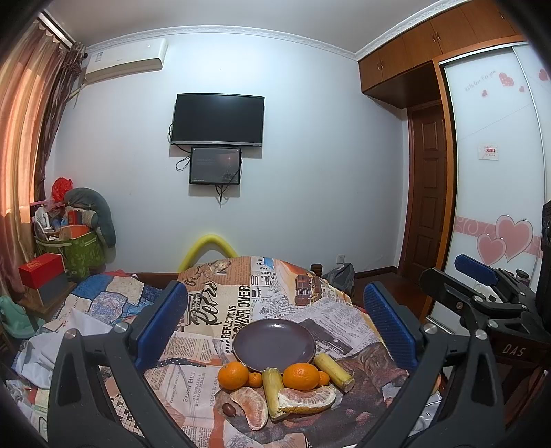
the bare plate at [273, 343] depth (from camera): 0.461 metres
depth at the spot at [284, 185]: 1.785 metres
the spot at [347, 213] vs the spot at [227, 128] nearer: the spot at [227, 128]
the spot at [358, 372]/the spot at [238, 50] farther from lens: the spot at [238, 50]
camera range to the spot at [256, 385]: 0.315 metres
